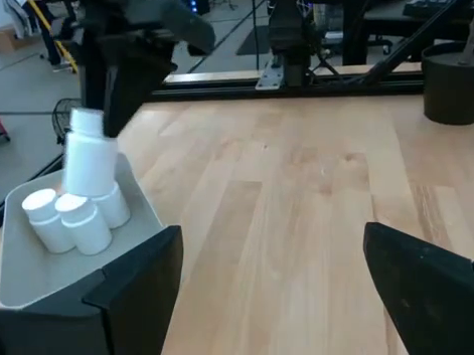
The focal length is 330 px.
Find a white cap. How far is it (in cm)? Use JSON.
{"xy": [38, 207], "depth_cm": 35.1}
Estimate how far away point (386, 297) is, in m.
0.09
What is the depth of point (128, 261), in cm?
7.9
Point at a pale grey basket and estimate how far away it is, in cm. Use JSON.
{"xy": [38, 273], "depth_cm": 35.4}
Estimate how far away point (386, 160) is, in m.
0.46
